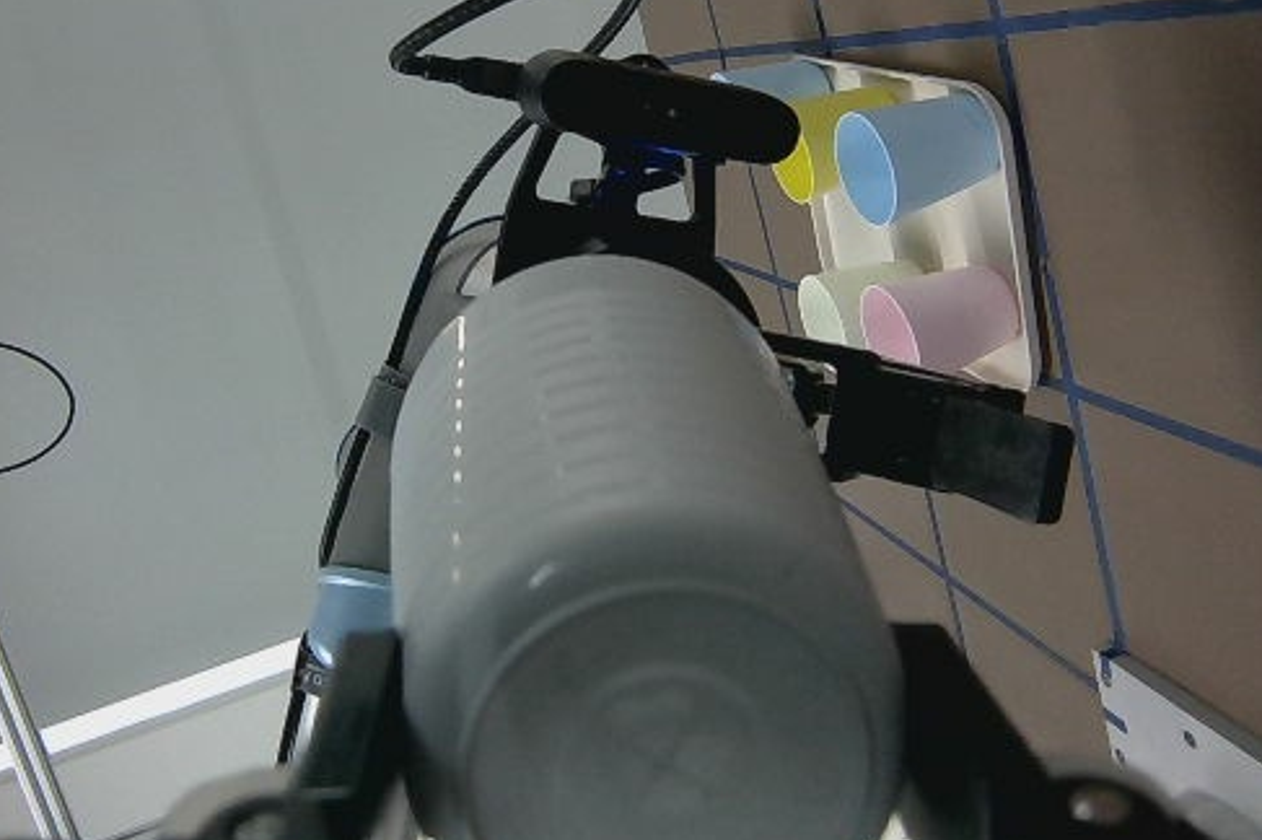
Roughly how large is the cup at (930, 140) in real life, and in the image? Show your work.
Actual span ~ 10.3 cm
Endpoints: (844, 180), (990, 114)
Apparent span = sqrt((990 - 844)**2 + (180 - 114)**2) = 160 px
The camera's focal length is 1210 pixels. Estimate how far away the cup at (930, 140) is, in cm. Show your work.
Distance from the camera = focal length * actual span / apparent span = 1210 * 10.3 / 160 = 77.9 cm
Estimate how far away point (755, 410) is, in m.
0.158
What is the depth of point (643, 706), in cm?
13.1
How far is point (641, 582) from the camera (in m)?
0.129
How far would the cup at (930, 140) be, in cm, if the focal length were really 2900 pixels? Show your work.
Distance from the camera = focal length * actual span / apparent span = 2900 * 10.3 / 160 = 186.7 cm
